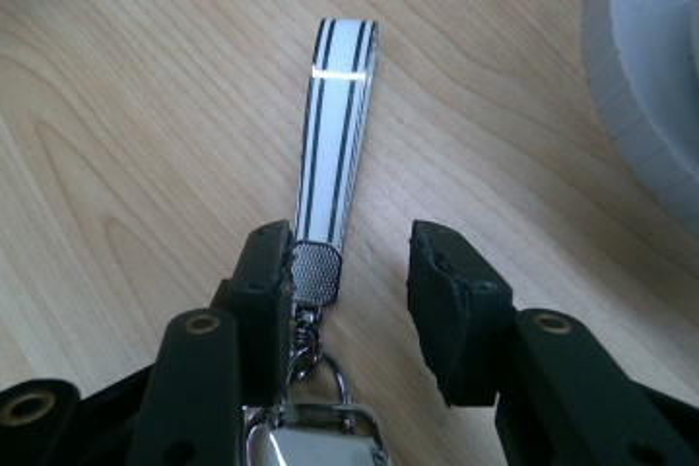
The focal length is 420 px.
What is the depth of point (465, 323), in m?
0.072
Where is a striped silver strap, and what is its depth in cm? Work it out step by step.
Pixel: (344, 43)
Edge pixels: (304, 159), (356, 167)
Size in the image = sqrt((356 - 304)^2 + (167 - 159)^2) = 53 px
True size: about 1.5 cm
Depth = focal length * true size / size in the image = 420 * 1.5 / 53 = 11.9 cm
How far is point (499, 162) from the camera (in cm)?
13.0
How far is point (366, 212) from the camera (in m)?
0.131
